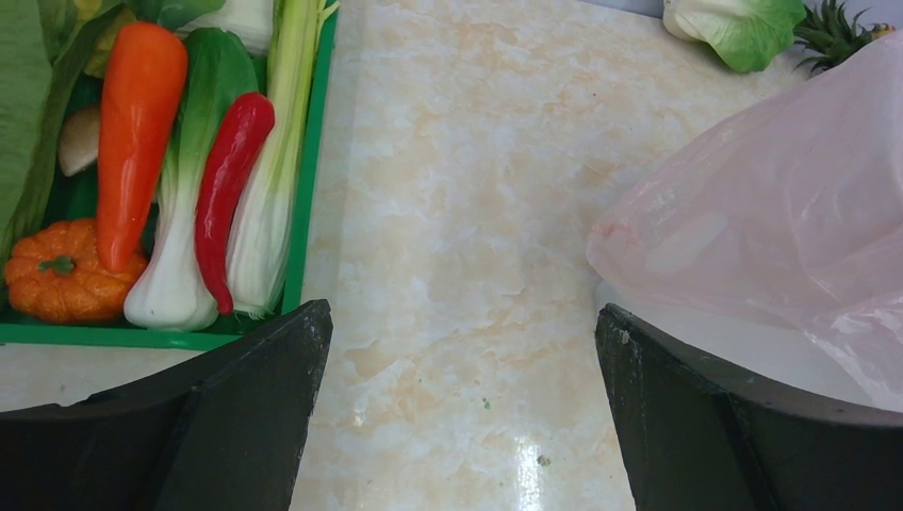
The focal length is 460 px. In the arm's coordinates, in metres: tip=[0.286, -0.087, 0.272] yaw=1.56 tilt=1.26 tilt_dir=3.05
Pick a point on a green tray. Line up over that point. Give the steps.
Green tray: at (74, 194)
Spot straight below the gripper: (382, 390)
Error right in the picture: about -0.248 m
Error up in the picture: about 0.136 m
Picture right, in the arm's axes = (cos(yaw), sin(yaw)) = (cos(1.56), sin(1.56)) = (0.011, 1.000)
Picture up, in the arm's axes = (-sin(yaw), cos(yaw)) = (-1.000, 0.011)
Move = error right * picture right + error up * picture up = -0.248 * (0.011, 1.000) + 0.136 * (-1.000, 0.011) = (-0.139, -0.247) m
New position = tip + move = (0.286, -0.087) + (-0.139, -0.247) = (0.147, -0.334) m
Distance to move = sqrt((-0.139)^2 + (-0.247)^2) = 0.283 m
Lined up before moving (within 0.02 m)? 0.283 >= 0.02, so no
